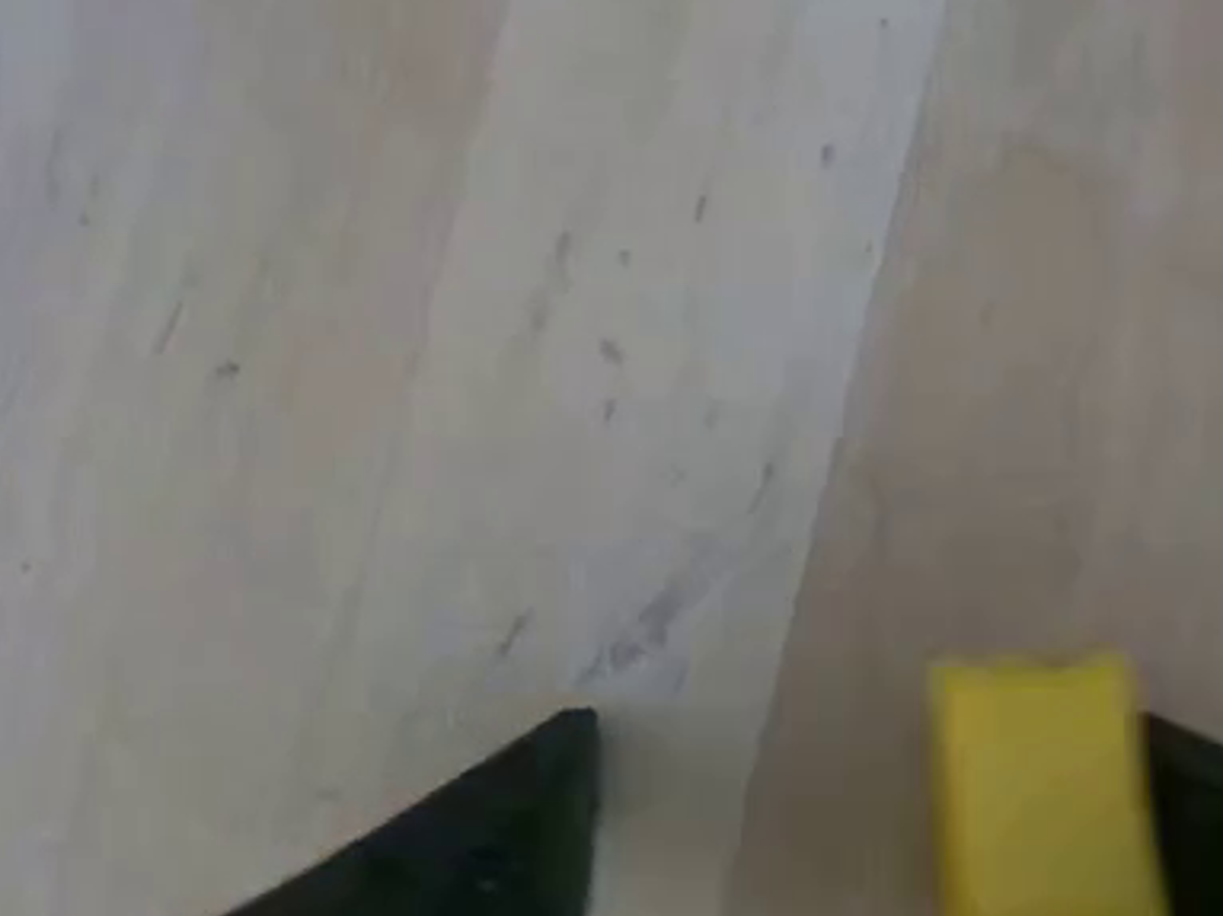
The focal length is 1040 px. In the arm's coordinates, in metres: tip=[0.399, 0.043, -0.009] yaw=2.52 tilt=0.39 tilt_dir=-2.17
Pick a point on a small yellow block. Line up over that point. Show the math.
Small yellow block: pixel (1045, 879)
Where the gripper would land: (845, 743)
Offset right in the image ≈ 0.014 m
Offset up in the image ≈ -0.007 m
Image right, in the arm's axes = (cos(yaw), sin(yaw)) = (cos(2.52), sin(2.52)) = (-0.813, 0.582)
Image up, in the arm's axes = (-sin(yaw), cos(yaw)) = (-0.582, -0.813)
Move = offset right · image right + offset up · image up = 0.014 · (-0.813, 0.582) + (-0.007) · (-0.582, -0.813) = (-0.007, 0.014) m
Goal = tip + move = (0.399, 0.043) + (-0.007, 0.014) = (0.392, 0.057) m
Length of the move = √((-0.007)² + 0.014²) = 0.016 m
Lined up before moving (within 0.02 m)? 0.016 < 0.02, so yes
